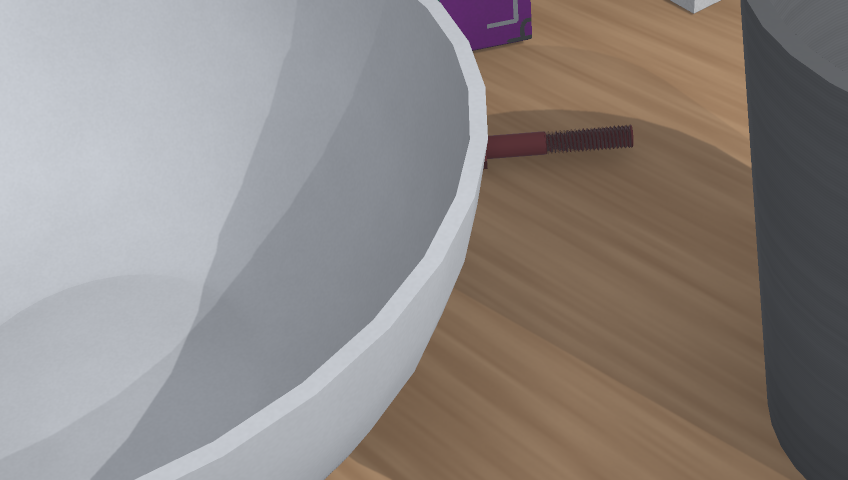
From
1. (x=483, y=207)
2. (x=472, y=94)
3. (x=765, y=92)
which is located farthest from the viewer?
(x=483, y=207)

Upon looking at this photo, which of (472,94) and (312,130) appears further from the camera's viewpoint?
(312,130)

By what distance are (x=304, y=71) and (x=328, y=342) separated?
63 millimetres

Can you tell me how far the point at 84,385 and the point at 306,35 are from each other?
0.090 metres

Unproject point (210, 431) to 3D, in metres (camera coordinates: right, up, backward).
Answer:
(-0.043, -0.038, -0.242)

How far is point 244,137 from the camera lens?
0.281 metres

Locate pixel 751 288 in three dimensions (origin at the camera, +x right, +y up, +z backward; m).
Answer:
(0.071, -0.011, -0.262)

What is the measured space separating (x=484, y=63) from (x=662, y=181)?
70 millimetres

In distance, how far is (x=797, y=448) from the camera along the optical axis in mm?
222

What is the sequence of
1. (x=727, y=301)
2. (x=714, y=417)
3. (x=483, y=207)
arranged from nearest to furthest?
(x=714, y=417) < (x=727, y=301) < (x=483, y=207)

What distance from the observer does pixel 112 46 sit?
0.284 m

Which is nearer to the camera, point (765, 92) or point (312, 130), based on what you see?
point (765, 92)

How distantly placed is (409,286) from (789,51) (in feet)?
0.202

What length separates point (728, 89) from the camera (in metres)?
0.316

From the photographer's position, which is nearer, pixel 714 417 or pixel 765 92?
pixel 765 92

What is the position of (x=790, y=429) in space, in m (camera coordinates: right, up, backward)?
(0.067, -0.035, -0.221)

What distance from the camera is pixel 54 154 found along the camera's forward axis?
286 millimetres

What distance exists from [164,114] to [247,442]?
14.6 cm

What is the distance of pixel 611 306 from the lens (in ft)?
0.861

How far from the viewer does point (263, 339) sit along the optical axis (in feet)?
0.850

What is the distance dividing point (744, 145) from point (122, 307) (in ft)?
0.507

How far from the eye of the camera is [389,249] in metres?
0.246

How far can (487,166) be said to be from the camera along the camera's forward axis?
299 millimetres
